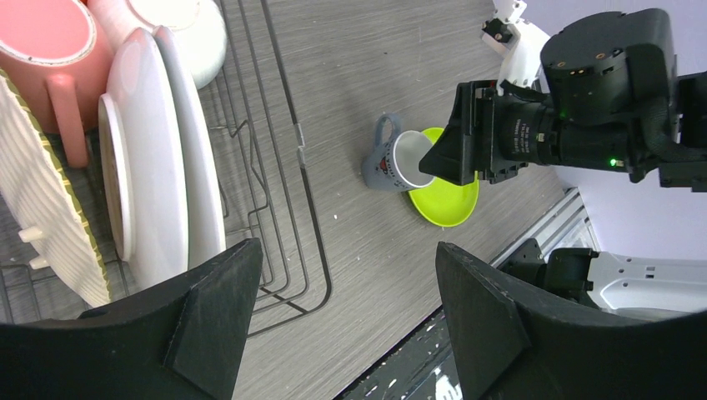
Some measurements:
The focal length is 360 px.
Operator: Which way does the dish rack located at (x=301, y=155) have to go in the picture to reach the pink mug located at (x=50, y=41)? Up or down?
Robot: Up.
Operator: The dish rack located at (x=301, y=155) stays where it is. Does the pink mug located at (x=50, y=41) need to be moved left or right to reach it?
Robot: Right.
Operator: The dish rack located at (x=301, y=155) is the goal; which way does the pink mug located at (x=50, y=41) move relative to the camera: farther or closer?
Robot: Farther.
